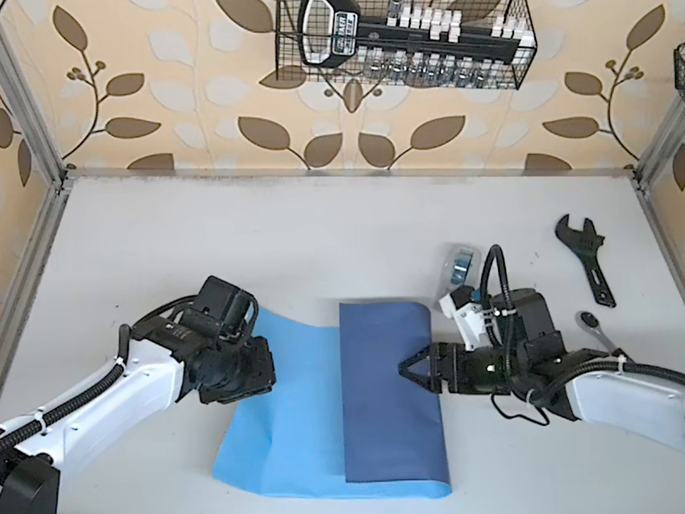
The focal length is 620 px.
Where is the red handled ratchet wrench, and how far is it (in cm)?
(587, 320), 100.2 cm
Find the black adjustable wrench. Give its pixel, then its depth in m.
(585, 241), 1.110 m
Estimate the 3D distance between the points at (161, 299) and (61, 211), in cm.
46.3
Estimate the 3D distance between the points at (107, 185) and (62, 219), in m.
0.11
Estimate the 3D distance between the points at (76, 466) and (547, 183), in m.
1.01
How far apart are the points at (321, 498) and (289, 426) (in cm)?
10.7
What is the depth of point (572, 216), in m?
1.14
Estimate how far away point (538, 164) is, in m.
1.25
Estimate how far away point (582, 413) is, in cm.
65.2
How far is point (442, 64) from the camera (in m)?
0.89
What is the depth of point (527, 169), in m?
1.25
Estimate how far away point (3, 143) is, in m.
1.08
